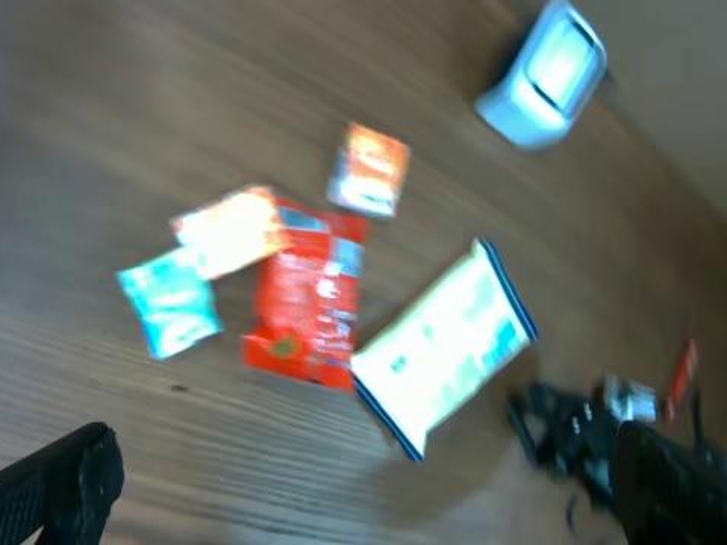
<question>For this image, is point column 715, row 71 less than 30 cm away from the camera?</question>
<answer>Nope.</answer>
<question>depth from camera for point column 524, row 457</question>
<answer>~61.2 cm.</answer>
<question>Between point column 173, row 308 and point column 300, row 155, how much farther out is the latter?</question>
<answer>~9.0 cm.</answer>
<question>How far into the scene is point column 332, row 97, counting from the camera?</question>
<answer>~46.4 cm.</answer>
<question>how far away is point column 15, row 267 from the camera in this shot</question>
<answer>~33.9 cm.</answer>
